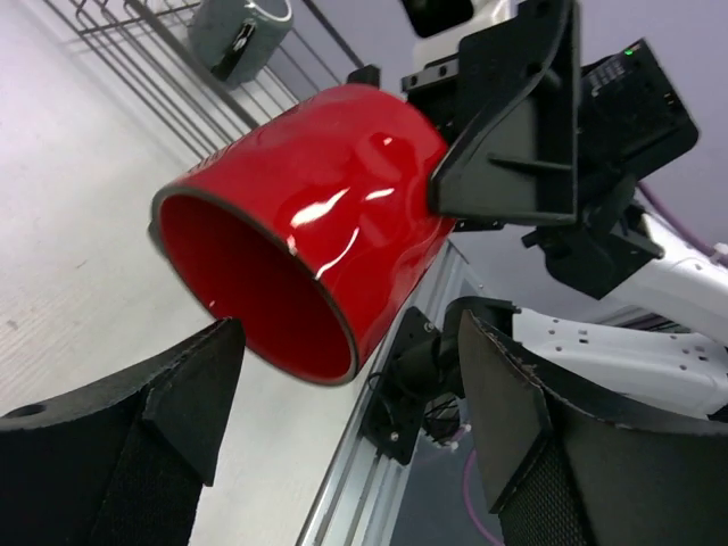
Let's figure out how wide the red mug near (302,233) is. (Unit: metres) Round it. That'd be about 0.11 m.
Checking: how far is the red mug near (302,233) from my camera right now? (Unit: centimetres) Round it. It's about 12 cm away.
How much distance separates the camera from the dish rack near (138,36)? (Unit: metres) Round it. 0.47 m from the camera.
